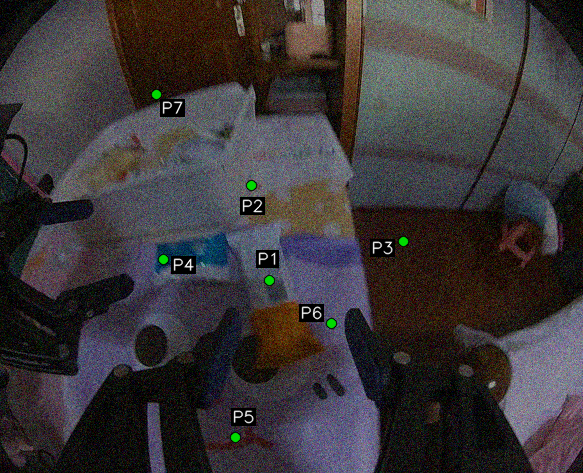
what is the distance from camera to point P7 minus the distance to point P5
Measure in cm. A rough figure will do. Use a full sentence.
Relative to the camera, point P7 is deeper than point P5 by 98 centimeters.
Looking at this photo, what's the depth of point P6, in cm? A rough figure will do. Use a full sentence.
Along the camera's viewing axis, point P6 is 17 centimeters out.
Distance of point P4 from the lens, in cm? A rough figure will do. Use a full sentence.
Point P4 sits 20 centimeters from the camera.
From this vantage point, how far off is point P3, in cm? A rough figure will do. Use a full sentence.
The scene depth at point P3 is 101 centimeters.
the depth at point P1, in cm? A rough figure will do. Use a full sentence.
Point P1 appears at a camera distance of 18 centimeters.
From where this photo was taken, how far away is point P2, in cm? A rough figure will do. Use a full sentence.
From the viewpoint of this photo, point P2 is 27 centimeters away.
